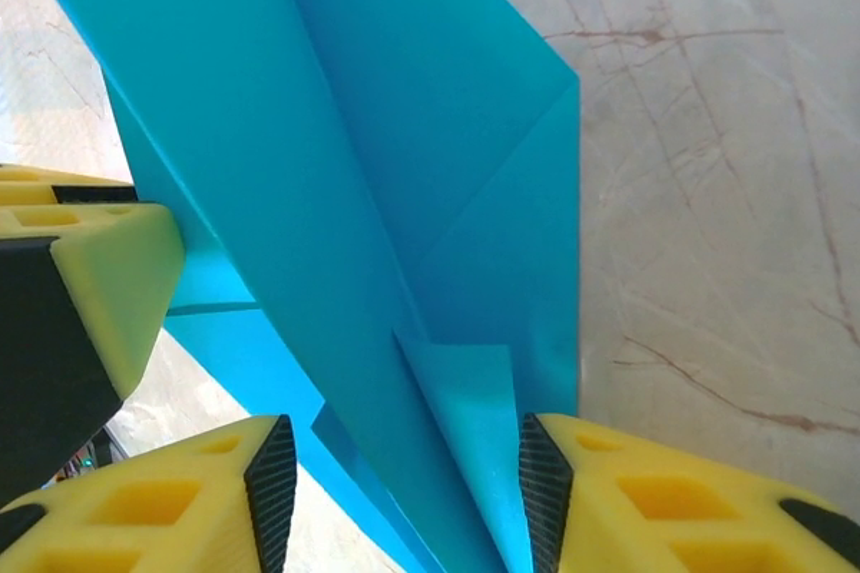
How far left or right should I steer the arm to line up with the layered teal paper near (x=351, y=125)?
0.011 m left, roughly.
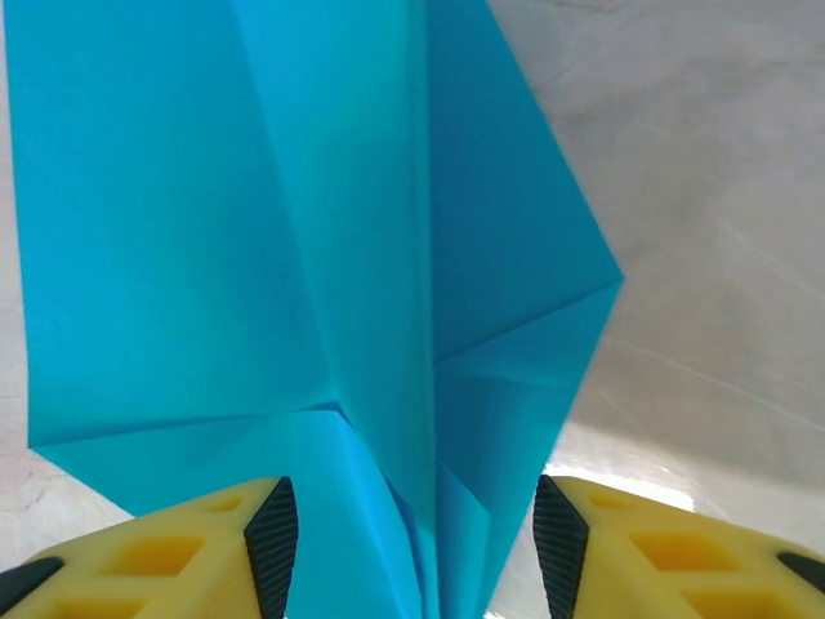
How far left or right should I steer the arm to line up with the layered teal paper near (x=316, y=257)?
0.023 m left, roughly.
